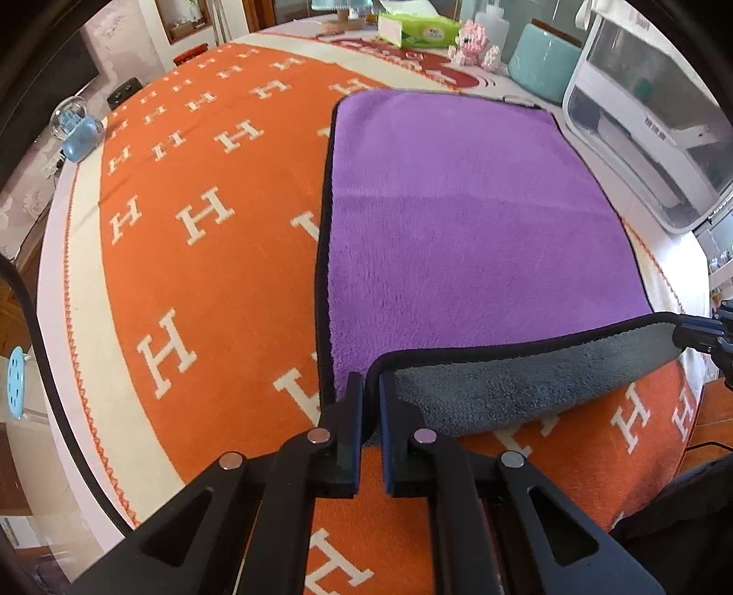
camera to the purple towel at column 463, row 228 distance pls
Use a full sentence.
The photo places the purple towel at column 463, row 228 at a depth of 0.182 meters.
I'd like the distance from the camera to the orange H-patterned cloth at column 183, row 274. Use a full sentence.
Relative to the camera, the orange H-patterned cloth at column 183, row 274 sits at a depth of 0.179 meters.
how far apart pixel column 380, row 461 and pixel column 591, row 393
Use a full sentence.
In the real scene, pixel column 380, row 461 and pixel column 591, row 393 are separated by 0.129 meters, point to point.
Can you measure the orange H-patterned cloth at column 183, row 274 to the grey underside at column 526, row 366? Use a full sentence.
The grey underside at column 526, row 366 lies at a distance from the orange H-patterned cloth at column 183, row 274 of about 0.231 meters.
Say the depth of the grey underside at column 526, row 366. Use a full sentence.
The range from the camera to the grey underside at column 526, row 366 is 0.123 meters.
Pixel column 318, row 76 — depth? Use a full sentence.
From the viewpoint of this photo, pixel column 318, row 76 is 0.281 meters away.
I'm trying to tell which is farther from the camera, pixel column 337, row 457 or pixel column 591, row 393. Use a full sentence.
Ranking pixel column 337, row 457 and pixel column 591, row 393 by depth, the farther comes out as pixel column 591, row 393.
